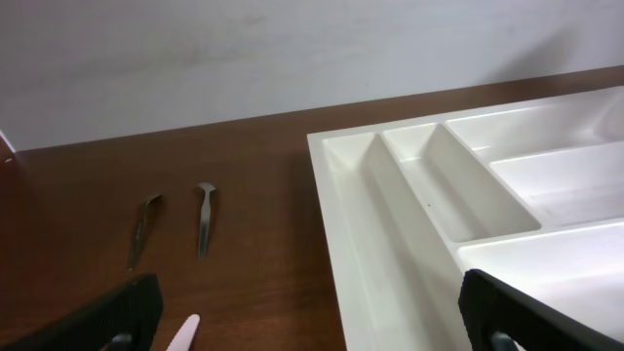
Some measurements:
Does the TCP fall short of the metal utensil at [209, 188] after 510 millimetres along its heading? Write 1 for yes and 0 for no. 0
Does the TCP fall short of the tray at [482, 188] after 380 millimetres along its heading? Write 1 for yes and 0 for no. 0
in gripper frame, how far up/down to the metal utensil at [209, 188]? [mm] Down by 130 millimetres
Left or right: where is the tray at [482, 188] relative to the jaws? Right
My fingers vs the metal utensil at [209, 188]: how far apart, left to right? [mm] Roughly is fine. Left by 140 millimetres
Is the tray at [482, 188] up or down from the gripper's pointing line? Down
